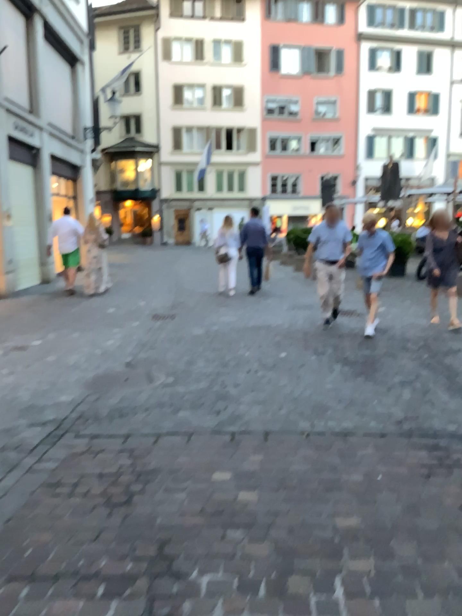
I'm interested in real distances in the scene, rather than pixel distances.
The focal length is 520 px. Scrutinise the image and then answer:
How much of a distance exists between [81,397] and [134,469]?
4.73 ft

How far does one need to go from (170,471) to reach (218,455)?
0.31 metres

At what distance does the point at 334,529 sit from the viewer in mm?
2164

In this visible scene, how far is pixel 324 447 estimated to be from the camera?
2986mm

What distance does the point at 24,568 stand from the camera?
203 cm

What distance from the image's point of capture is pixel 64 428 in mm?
3459

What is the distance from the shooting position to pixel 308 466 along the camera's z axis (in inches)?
108

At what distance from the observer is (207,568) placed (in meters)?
1.95

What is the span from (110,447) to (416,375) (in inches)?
102

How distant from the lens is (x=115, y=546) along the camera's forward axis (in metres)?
2.12

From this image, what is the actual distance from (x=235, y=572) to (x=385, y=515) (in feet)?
2.47

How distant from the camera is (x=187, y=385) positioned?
4.27 m

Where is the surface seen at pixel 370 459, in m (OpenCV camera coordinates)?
(0.77, 0.87, 2.82)

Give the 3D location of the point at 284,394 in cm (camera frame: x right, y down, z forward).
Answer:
(41, 71, 393)

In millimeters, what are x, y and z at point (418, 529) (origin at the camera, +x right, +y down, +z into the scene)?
(792, 958, 2166)

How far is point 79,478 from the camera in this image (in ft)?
8.95

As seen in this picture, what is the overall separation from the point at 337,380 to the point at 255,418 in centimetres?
106

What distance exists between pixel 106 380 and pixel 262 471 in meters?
2.19
